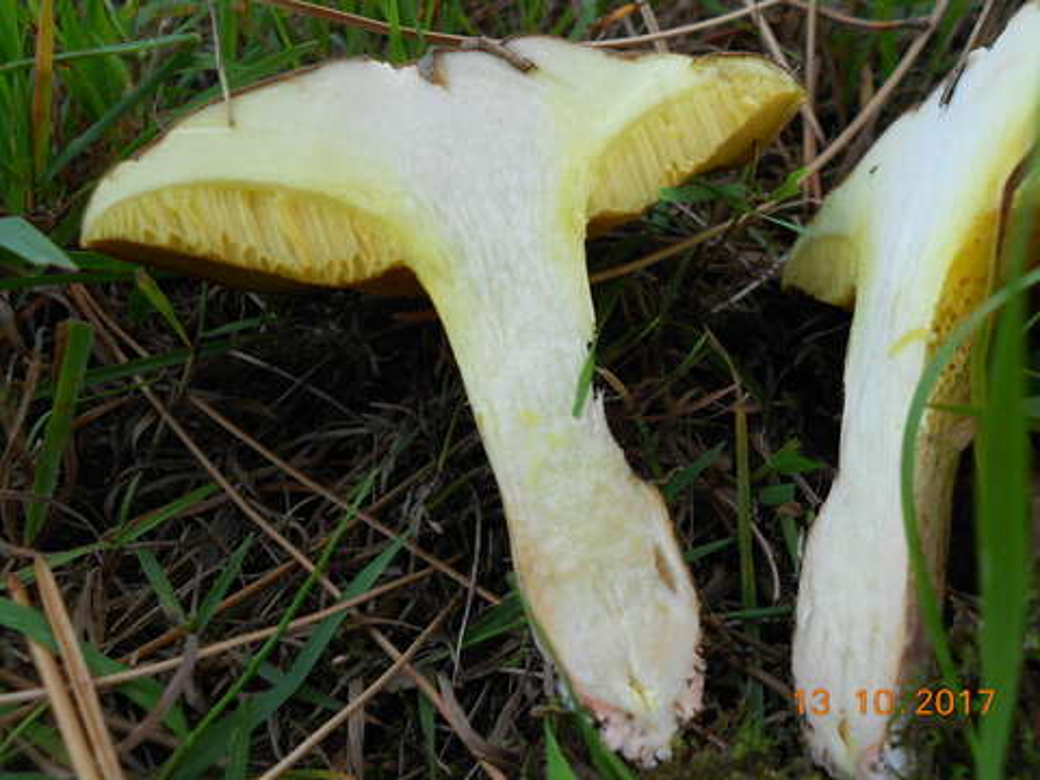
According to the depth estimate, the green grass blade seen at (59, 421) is 18.1cm from the camera.
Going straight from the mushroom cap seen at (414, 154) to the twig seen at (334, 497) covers 4.8cm.
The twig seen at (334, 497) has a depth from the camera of 19.0cm.
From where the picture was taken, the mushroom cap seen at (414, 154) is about 17.5cm away.
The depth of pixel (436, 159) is 17.5cm.
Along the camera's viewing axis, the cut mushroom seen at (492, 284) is 17.5cm out.
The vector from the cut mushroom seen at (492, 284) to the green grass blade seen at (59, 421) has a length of 5.9cm.
